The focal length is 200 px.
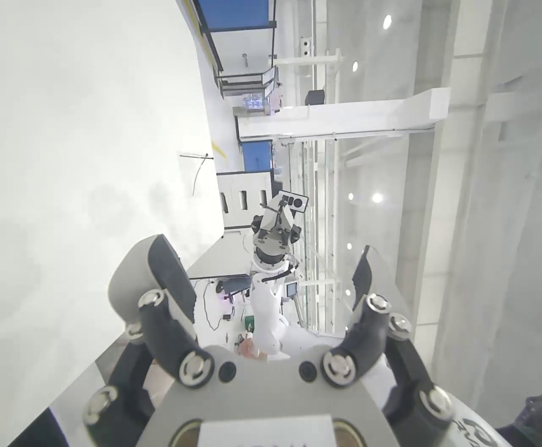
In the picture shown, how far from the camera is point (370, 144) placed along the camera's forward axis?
398.3cm

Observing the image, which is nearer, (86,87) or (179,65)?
(86,87)

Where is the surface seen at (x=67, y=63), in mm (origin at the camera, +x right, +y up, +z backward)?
(-184, 158, -166)

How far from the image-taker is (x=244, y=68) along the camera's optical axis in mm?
3122

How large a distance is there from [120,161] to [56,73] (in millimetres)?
90

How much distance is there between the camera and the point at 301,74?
4.459 meters

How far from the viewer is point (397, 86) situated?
122.64 inches

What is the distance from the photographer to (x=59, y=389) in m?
0.139

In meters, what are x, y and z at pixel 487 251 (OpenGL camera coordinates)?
(2.572, -0.177, -2.159)

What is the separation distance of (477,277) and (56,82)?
3547mm

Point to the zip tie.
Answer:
(194, 158)

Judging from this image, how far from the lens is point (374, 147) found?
3.890 metres

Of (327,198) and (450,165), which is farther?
(327,198)

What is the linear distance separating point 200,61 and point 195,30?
0.293 m

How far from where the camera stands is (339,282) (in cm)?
544.5

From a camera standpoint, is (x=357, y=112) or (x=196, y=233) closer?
(x=196, y=233)

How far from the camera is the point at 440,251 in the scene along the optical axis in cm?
271.4

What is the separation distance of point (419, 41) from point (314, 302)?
5.769m
